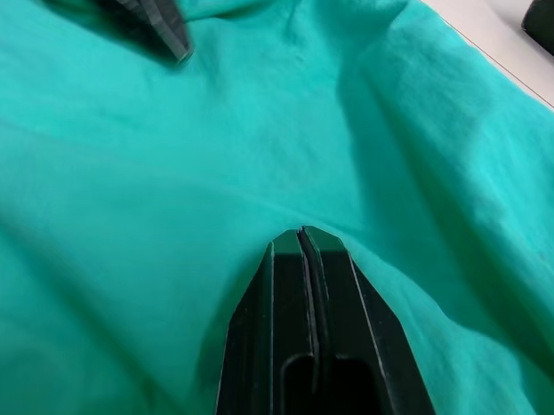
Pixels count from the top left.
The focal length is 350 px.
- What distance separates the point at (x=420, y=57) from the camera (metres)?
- About 0.129 m
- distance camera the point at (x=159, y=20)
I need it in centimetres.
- About 13.2 cm
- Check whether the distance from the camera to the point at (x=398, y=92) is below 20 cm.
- Yes
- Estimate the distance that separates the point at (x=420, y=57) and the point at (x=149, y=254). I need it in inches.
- About 4.6 in
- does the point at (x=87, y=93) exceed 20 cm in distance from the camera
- No
